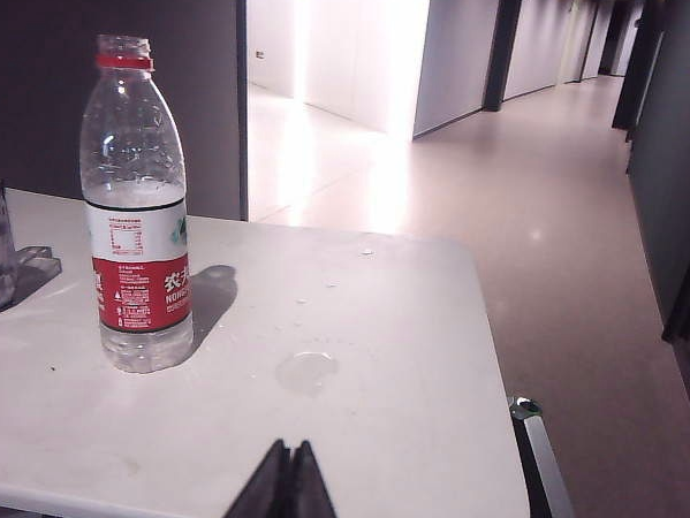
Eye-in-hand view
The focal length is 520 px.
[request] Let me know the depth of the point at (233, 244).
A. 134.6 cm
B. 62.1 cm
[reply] B
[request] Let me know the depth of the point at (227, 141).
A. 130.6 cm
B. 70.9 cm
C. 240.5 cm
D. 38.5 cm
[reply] C
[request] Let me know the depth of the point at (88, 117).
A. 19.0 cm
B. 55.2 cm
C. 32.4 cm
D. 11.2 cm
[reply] C
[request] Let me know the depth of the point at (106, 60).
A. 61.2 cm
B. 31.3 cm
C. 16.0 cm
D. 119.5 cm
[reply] B
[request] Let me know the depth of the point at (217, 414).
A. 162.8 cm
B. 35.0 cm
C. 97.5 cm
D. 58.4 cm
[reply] B
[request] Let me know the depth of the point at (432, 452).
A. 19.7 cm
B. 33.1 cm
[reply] B
